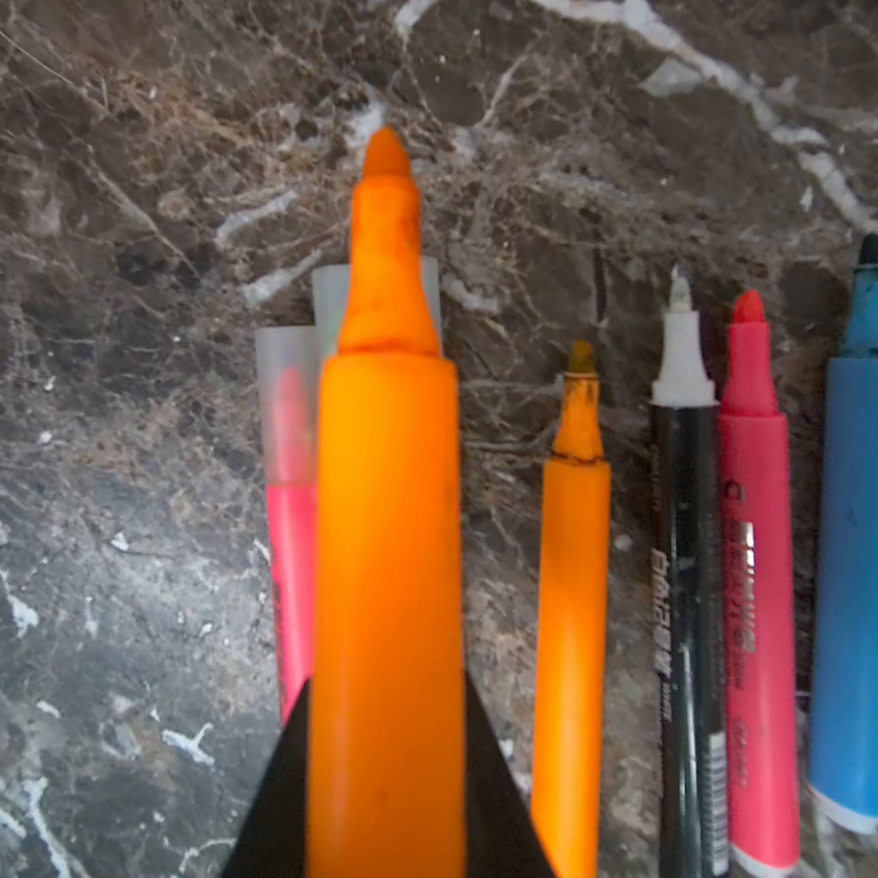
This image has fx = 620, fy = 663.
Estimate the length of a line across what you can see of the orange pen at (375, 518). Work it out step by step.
Actual size ~ 1.5 cm
Edge pixels: (318, 518), (458, 518)
Size in pixels = 458 - 318 = 140 px
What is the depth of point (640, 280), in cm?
15.0
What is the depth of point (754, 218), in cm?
14.7
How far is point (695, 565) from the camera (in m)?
0.136
